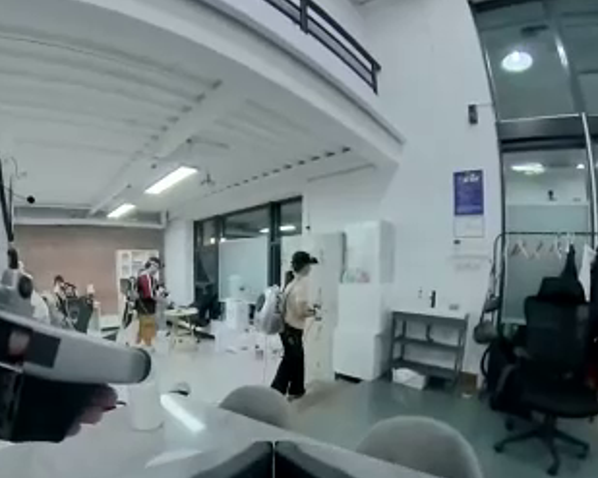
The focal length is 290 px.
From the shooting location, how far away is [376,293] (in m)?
2.98

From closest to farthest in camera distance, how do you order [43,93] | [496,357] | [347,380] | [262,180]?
[43,93], [496,357], [347,380], [262,180]

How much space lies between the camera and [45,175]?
334.0 cm

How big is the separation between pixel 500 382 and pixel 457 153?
231.5 cm

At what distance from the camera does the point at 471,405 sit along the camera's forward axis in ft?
7.10

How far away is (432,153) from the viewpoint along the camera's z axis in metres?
3.18

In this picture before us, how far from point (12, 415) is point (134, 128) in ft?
10.88

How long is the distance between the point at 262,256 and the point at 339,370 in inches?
90.20

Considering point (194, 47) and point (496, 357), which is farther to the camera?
point (496, 357)

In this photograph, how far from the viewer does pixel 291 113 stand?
2.38 metres

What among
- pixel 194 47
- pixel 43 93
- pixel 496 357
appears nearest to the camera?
pixel 194 47

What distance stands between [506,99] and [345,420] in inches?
144.83

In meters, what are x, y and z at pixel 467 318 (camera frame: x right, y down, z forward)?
(1.715, 0.736, 2.672)

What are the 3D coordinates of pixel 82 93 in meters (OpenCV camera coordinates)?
(-1.740, -1.294, 2.026)

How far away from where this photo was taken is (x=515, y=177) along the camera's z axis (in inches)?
109.07

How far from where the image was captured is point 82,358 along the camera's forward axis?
0.14m

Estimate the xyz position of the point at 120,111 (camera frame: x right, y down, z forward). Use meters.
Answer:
(-1.605, -1.252, 2.424)

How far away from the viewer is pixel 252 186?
15.408ft

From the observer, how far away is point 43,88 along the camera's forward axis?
1788 mm

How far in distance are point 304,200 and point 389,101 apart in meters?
1.69

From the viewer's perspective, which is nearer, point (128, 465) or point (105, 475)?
point (105, 475)

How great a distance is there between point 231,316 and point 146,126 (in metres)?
3.13

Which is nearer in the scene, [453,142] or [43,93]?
[43,93]
